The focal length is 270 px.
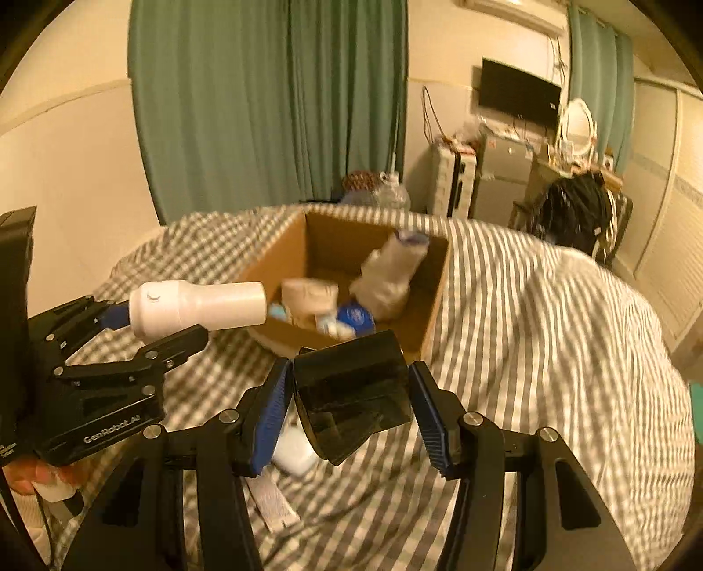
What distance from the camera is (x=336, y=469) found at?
250mm

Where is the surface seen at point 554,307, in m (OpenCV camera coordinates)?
(0.292, 0.019, 0.308)

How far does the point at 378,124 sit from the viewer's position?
6.285 ft

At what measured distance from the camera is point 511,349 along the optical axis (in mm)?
302

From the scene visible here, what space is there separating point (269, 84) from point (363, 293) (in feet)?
6.070

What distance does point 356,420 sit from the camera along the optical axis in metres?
0.110

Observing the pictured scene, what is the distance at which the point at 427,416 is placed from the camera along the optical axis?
0.283 feet

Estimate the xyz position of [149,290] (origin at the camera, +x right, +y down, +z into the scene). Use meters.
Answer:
(-0.129, -0.003, 0.138)

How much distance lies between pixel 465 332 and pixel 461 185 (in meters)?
1.649

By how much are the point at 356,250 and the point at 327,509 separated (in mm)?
344

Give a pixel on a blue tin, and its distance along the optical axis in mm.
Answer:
(356, 318), 354 mm

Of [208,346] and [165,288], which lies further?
[208,346]

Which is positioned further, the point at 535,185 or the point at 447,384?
the point at 535,185

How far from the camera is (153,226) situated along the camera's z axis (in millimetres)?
730

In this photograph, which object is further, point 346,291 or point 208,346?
point 346,291

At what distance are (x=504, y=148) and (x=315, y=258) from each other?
1773 mm

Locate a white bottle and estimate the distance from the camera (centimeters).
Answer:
(390,272), 33.6 centimeters

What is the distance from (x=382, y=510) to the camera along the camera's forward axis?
0.171 m

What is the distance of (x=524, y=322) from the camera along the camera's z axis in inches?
12.70
